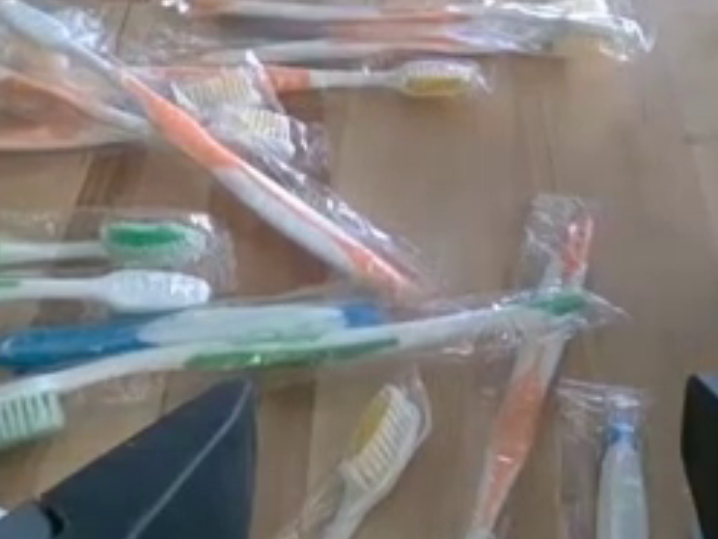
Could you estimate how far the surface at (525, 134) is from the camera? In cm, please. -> 35.5
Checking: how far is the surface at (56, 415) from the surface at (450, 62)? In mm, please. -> 204
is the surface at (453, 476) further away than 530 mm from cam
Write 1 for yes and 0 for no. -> 0
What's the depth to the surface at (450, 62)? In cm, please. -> 37.1
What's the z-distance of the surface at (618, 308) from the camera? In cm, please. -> 30.2
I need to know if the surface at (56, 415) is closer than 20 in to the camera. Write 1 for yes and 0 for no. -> 1
